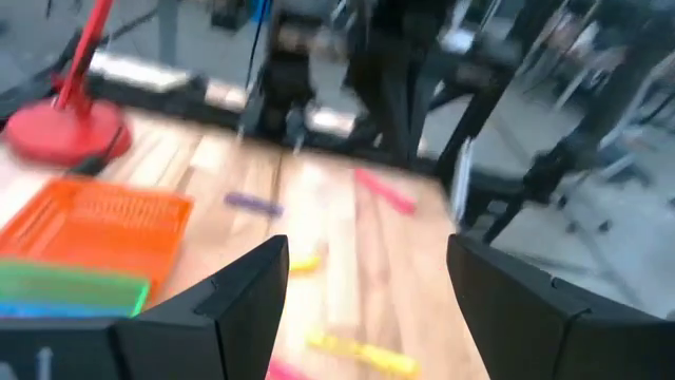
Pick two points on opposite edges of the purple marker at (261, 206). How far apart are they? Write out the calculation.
True span ≈ 9.0 cm
Edges: (225, 196), (283, 212)
Span in the image = √((283 - 225)² + (212 - 196)²) = 60 px
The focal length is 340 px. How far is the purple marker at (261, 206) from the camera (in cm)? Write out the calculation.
Distance = focal length · true span / span in the image = 340 · 9.0 / 60 = 51.0 cm
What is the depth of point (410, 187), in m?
0.685
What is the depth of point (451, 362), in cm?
41.7
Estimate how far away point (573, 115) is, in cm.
426.6
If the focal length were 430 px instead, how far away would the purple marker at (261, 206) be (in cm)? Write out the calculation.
Distance = focal length · true span / span in the image = 430 · 9.0 / 60 = 64.5 cm
